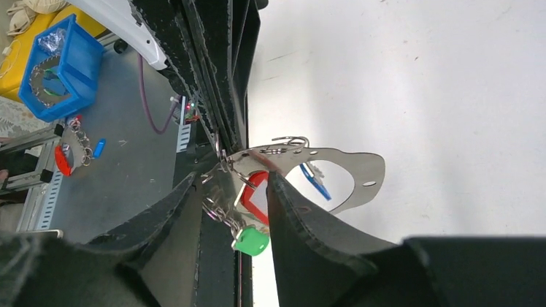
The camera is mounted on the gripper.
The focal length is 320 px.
toward the green tag, the camera-relative depth direction for the blue bin at (82,48): closer
compared to the blue bin at (82,48), the green tag is more to the right in this shot.
In this shot, the vertical image direction of the blue bin at (82,48) with respect to the green tag is up.
